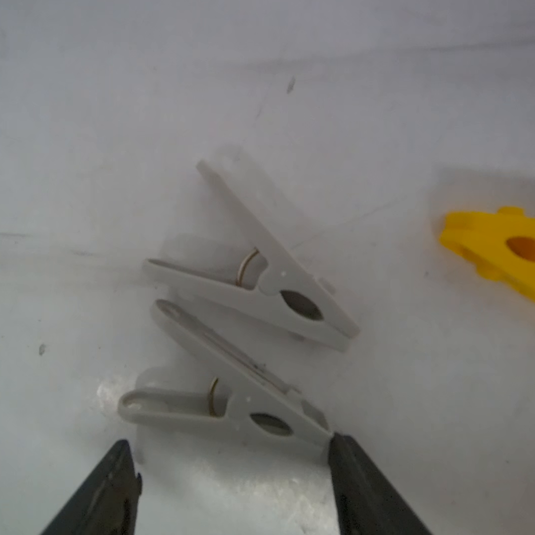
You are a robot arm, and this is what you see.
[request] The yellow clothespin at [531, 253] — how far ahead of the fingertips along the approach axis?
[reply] approx. 1 centimeter
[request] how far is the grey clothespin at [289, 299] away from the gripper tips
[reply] approx. 5 centimeters
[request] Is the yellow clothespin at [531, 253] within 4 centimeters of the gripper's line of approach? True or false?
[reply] false
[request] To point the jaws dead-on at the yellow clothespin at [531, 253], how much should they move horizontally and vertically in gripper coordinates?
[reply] 7 centimeters right and 5 centimeters up
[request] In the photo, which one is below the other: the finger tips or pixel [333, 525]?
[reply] pixel [333, 525]
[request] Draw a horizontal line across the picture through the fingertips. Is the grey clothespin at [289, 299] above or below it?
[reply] above
